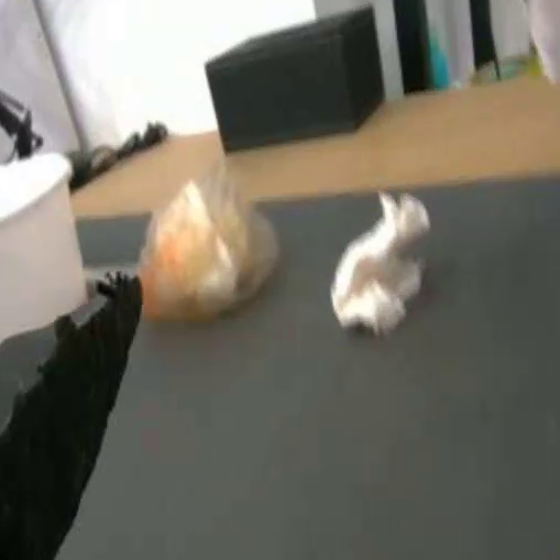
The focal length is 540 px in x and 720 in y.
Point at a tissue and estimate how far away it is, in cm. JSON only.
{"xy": [380, 268], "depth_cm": 33.5}
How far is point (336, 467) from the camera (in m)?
0.260
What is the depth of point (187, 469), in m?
0.284
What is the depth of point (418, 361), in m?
0.303
